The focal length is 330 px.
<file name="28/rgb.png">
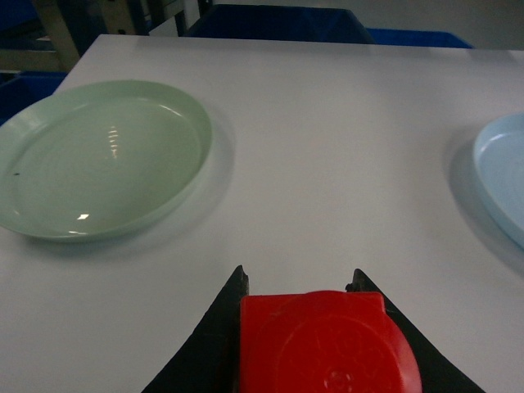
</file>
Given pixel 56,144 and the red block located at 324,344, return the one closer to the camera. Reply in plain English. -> The red block located at 324,344 is in front.
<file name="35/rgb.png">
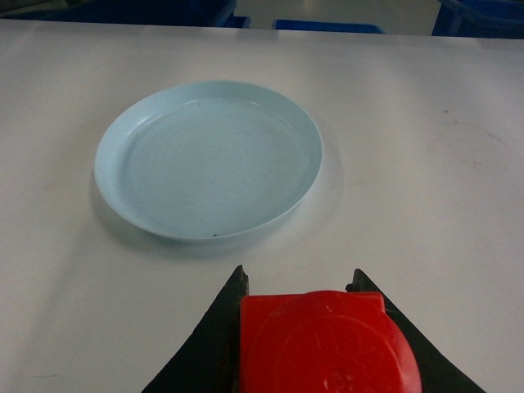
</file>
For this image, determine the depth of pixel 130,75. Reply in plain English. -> About 0.369 m.
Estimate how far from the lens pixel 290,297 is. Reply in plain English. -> Roughly 0.076 m.
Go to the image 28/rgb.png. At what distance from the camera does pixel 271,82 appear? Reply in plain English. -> About 0.364 m from the camera.
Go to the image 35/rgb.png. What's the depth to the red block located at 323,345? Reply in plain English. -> It's 0.060 m away.
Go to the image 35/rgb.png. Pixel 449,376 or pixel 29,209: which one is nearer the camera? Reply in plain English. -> The nearer one is pixel 449,376.
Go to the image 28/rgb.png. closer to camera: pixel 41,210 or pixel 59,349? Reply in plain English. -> Pixel 59,349 is closer.
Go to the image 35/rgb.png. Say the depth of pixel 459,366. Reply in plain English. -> Roughly 0.190 m.
